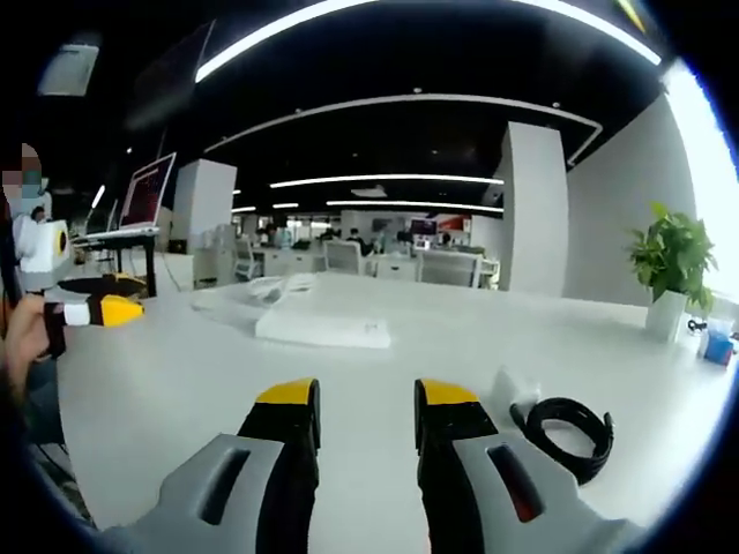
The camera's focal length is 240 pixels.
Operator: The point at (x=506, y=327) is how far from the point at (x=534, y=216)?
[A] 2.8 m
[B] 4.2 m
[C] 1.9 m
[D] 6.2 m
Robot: A
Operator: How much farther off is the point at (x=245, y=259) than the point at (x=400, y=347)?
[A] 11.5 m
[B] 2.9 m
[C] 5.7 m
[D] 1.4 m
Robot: B
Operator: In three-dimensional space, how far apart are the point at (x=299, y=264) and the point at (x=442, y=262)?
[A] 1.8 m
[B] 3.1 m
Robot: A
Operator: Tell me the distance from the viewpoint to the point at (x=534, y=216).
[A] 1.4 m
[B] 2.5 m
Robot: B
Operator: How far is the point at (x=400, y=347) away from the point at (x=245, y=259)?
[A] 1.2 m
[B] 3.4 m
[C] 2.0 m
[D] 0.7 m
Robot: B
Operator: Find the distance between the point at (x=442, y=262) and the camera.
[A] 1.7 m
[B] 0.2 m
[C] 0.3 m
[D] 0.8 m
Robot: A
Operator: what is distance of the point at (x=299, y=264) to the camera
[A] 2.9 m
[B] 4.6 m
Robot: A
